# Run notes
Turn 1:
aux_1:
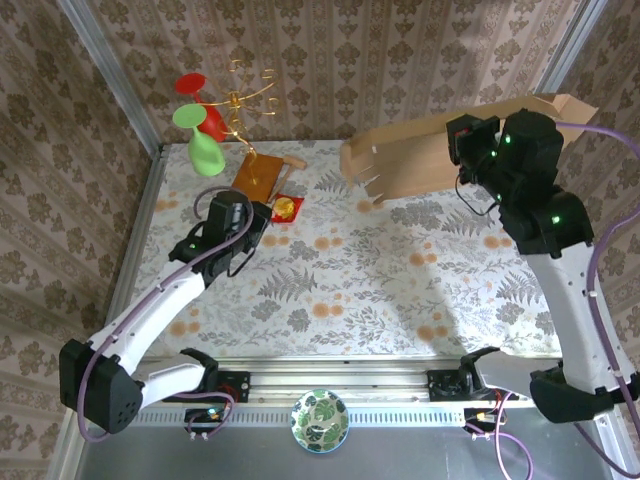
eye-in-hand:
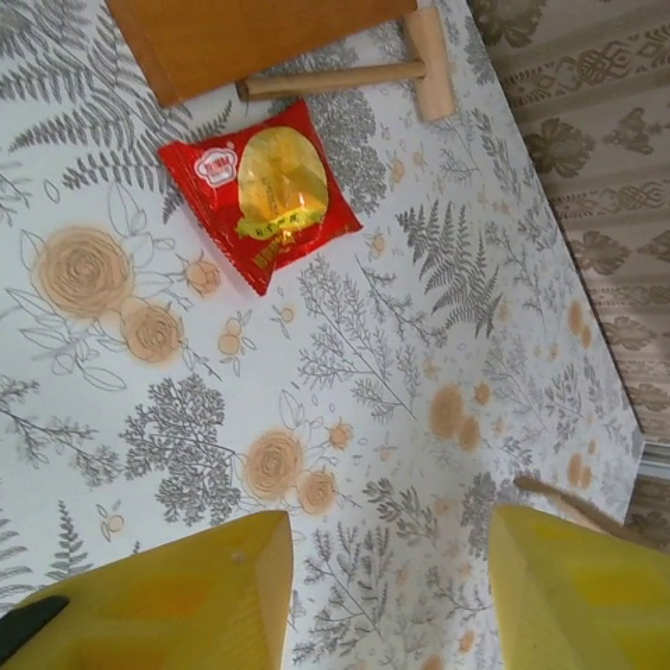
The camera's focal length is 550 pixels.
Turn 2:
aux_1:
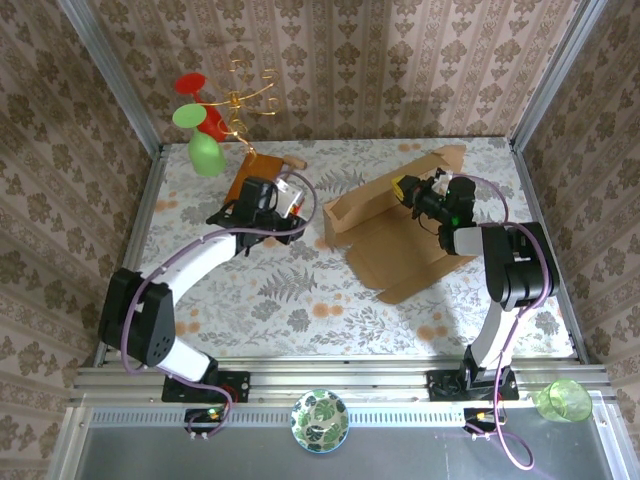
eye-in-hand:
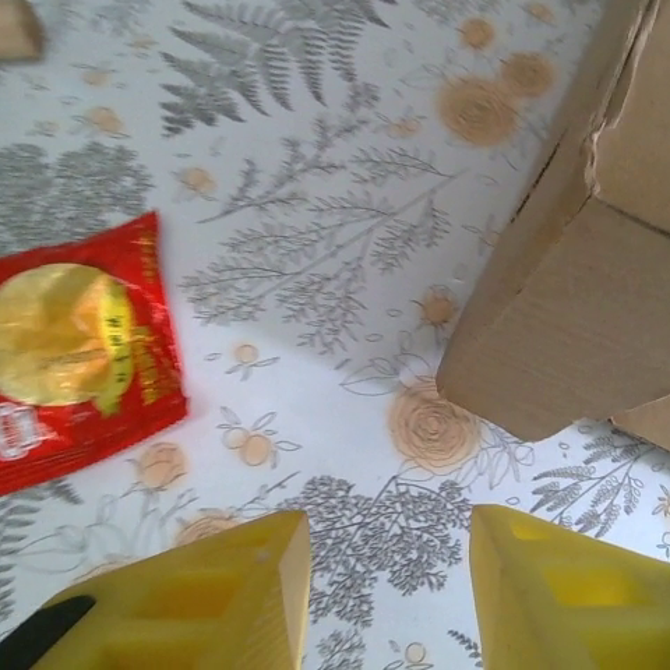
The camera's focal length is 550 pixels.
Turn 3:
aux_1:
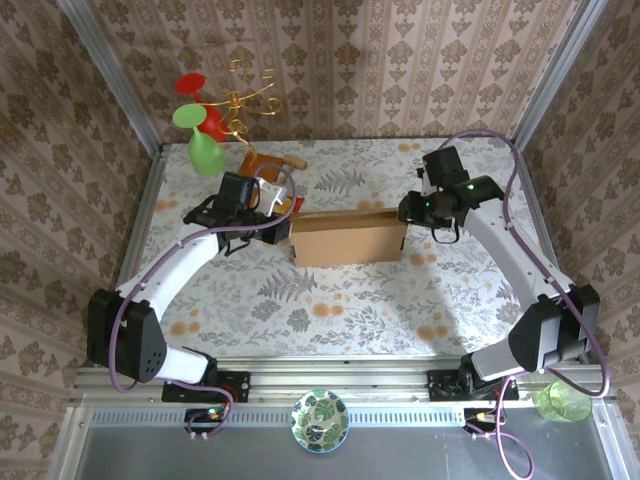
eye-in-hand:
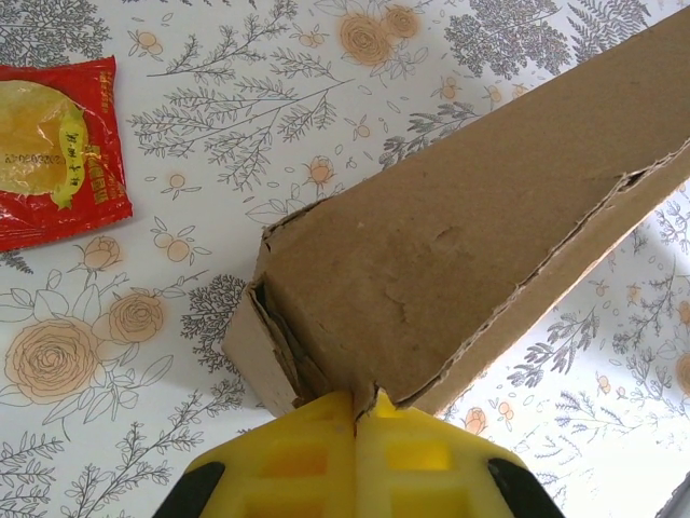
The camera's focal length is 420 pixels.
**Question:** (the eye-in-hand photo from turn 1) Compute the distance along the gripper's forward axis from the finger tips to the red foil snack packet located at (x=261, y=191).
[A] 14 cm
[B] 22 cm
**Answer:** [B]

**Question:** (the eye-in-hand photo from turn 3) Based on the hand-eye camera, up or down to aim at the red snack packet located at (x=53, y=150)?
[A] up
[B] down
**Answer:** [A]

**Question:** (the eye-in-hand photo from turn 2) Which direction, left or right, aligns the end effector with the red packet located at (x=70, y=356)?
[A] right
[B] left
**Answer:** [B]

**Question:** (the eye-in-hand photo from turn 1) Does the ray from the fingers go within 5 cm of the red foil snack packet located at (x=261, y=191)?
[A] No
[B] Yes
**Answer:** [A]

